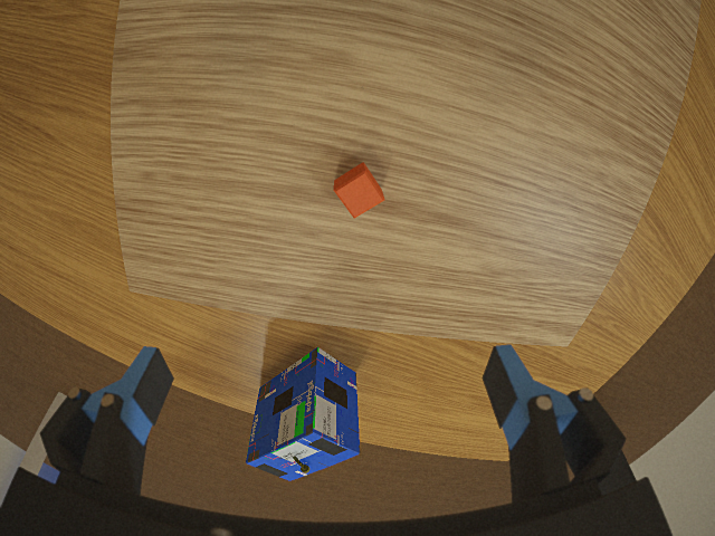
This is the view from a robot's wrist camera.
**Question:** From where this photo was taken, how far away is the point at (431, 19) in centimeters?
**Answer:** 15.7 cm

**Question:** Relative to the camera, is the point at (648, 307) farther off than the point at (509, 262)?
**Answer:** yes

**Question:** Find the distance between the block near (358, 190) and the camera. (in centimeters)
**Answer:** 19.1 cm

